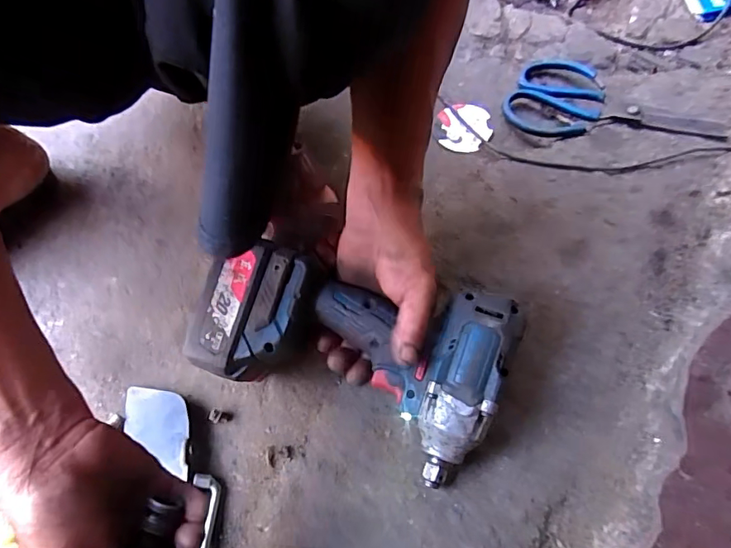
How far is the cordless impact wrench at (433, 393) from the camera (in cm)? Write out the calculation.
Opposite edges: (203, 290), (499, 400)
Physical size parallel to the image plane: about 25.6 cm
Apparent size = sqrt((499 - 203)^2 + (400 - 290)^2) = 316 px
Focal length: about 500 px
Distance from the camera = focal length * physical size / apparent size = 500 * 25.6 / 316 = 40.5 cm
